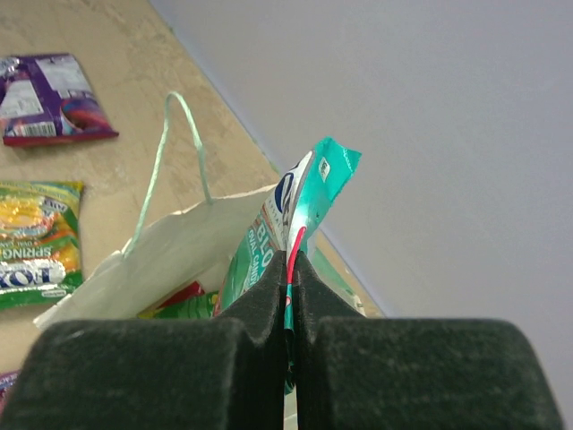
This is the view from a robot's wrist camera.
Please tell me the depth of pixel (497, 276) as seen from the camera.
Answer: I'd estimate 46 cm.
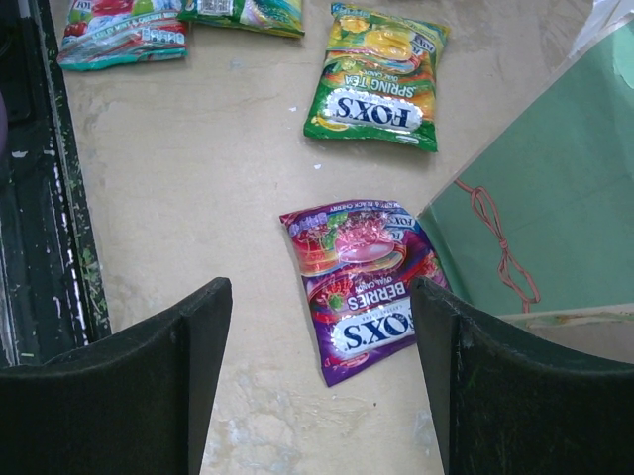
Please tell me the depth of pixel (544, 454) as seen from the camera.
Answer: I'd estimate 6 cm.
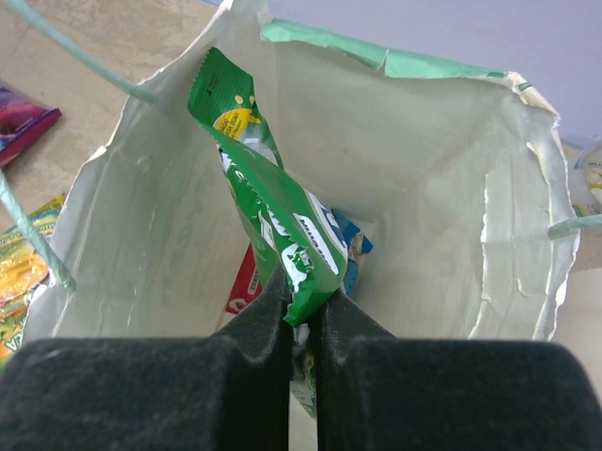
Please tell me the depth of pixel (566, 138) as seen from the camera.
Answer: I'd estimate 46 cm.
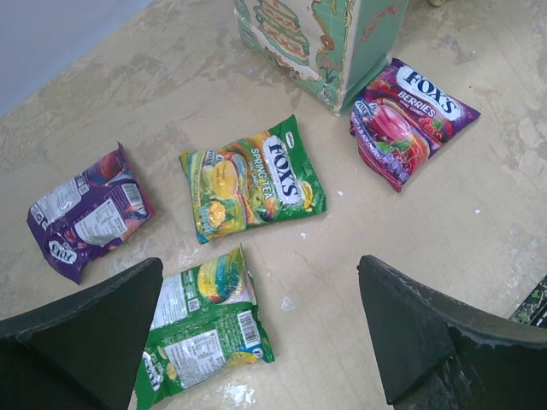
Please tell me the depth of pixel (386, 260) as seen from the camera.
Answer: I'd estimate 39 cm.
